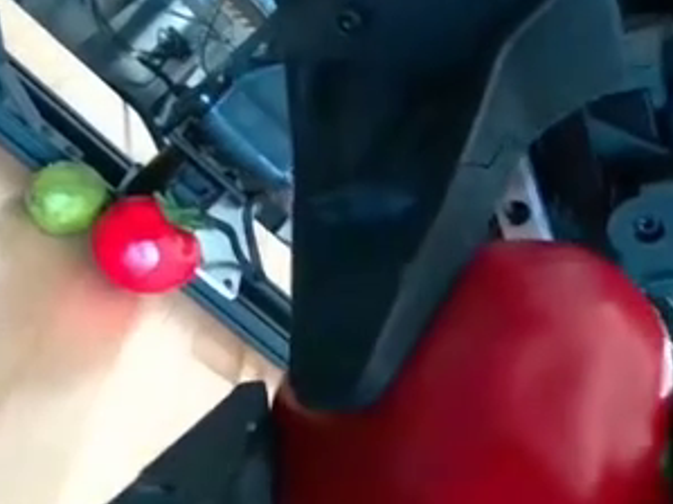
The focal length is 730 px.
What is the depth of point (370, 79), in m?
0.12
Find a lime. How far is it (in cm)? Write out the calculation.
Position in the image: (68, 187)
Endpoints: (66, 163), (66, 232)
Size in the image = 232 - 163 = 69 px
Real size ~ 4.6 cm
Distance from the camera = focal length * real size / size in the image = 730 * 4.6 / 69 = 48.7 cm
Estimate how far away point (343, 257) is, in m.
0.10
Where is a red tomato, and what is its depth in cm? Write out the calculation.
Position in the image: (145, 246)
Endpoints: (104, 214), (183, 284)
Size in the image = sqrt((183 - 104)**2 + (284 - 214)**2) = 106 px
Real size ~ 7.0 cm
Distance from the camera = focal length * real size / size in the image = 730 * 7.0 / 106 = 48.2 cm
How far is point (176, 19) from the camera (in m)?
2.63
